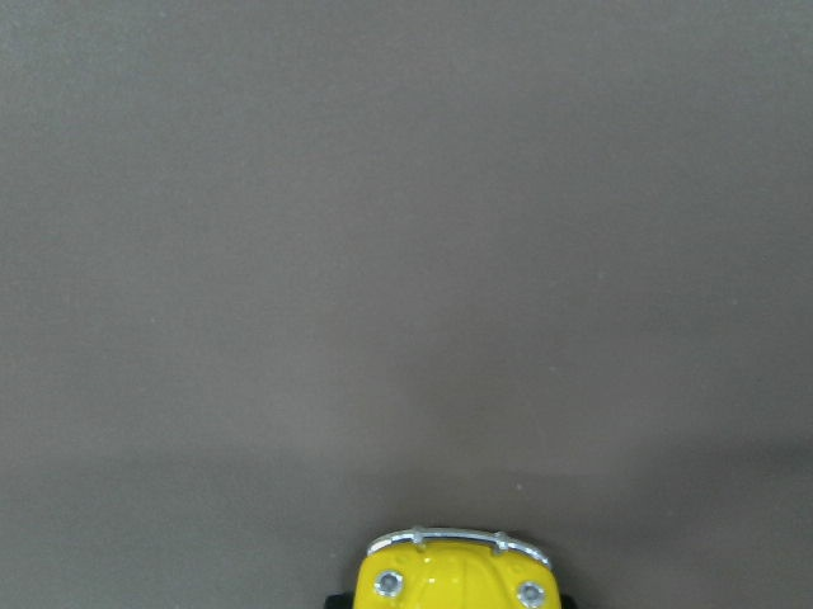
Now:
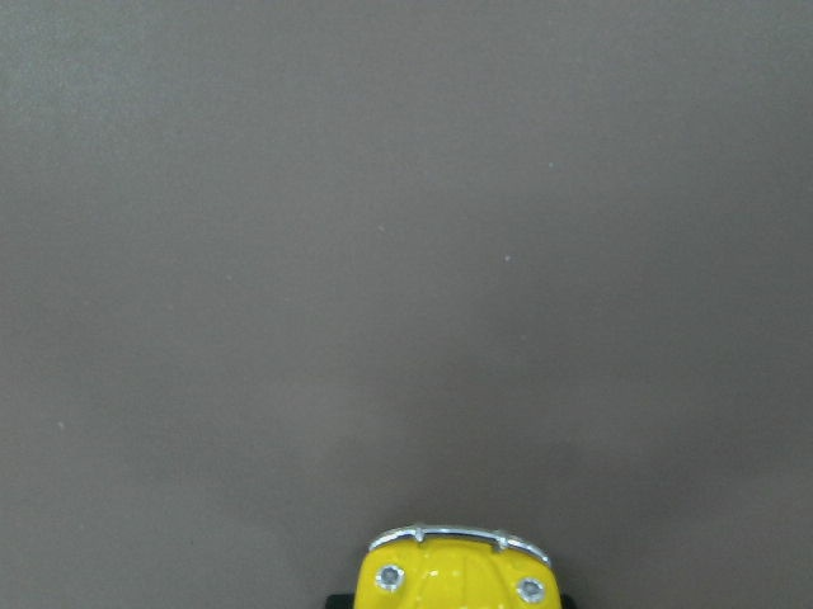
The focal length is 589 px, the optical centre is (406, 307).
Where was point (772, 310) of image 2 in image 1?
out of view
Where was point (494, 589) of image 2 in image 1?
moved
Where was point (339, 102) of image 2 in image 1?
[278, 423]
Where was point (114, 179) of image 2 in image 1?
[45, 510]
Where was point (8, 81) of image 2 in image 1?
out of view
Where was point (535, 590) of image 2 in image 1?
moved
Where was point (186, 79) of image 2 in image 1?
[105, 404]
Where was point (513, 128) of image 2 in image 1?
[476, 445]
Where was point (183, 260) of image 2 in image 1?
[128, 588]
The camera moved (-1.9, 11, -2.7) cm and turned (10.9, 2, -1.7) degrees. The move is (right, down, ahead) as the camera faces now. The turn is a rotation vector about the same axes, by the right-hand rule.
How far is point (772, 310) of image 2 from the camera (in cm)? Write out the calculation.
Same point in image 1: out of view, so can't triangulate
Estimated depth ≈ 16.3 cm
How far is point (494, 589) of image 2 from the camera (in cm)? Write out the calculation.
Same point in image 1: it moved, so can't triangulate
Estimated depth ≈ 13.3 cm
